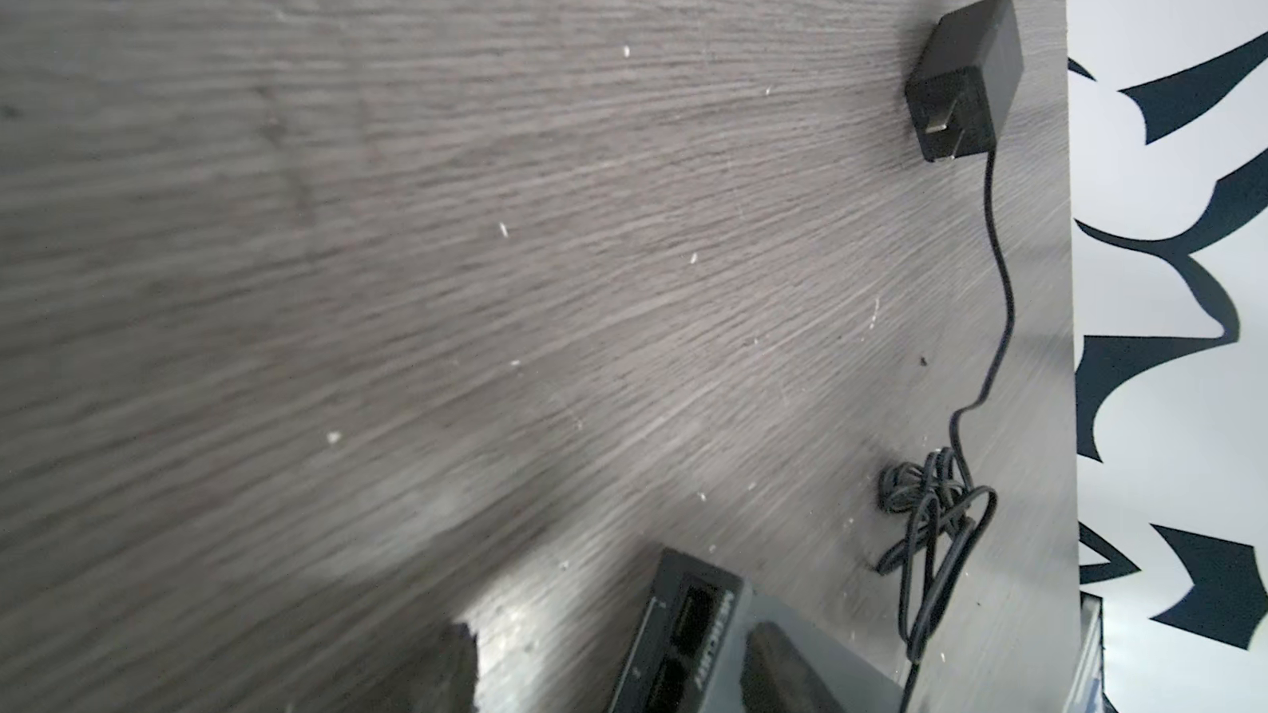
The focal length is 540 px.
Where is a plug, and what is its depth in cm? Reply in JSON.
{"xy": [966, 75], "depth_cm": 19.5}
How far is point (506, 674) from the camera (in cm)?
10.5
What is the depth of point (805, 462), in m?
0.173
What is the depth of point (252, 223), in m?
0.076
